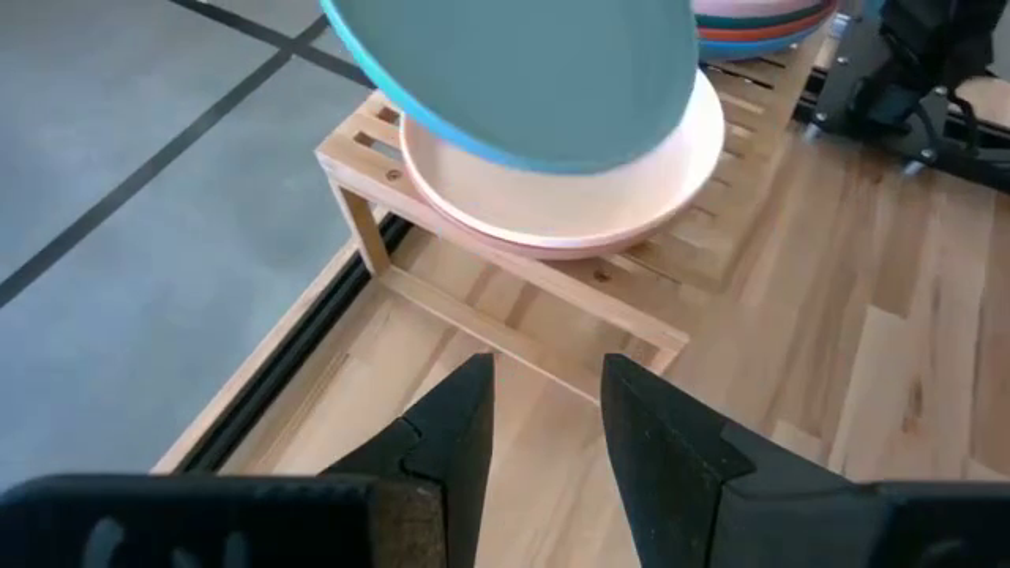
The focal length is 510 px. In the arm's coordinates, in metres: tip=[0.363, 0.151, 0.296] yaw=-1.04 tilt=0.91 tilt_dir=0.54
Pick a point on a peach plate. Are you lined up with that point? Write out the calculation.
Peach plate: at (545, 212)
Where the gripper would land if lowered straight down: (530, 538)
Offset right in the picture ~ 0.008 m
Offset up in the picture ~ 0.139 m
Picture right, in the arm's axes = (cos(yaw), sin(yaw)) = (cos(-1.04), sin(-1.04)) = (0.506, -0.862)
Picture up, in the arm's axes = (-sin(yaw), cos(yaw)) = (0.862, 0.506)
Move = offset right * picture right + offset up * picture up = 0.008 * (0.506, -0.862) + 0.139 * (0.862, 0.506) = (0.124, 0.063) m
Target = tip + move = (0.363, 0.151) + (0.124, 0.063) = (0.487, 0.214) m
Length of the move = sqrt(0.124**2 + 0.063**2) = 0.139 m
Lined up (within 0.02 m)? 0.139 >= 0.02, so no
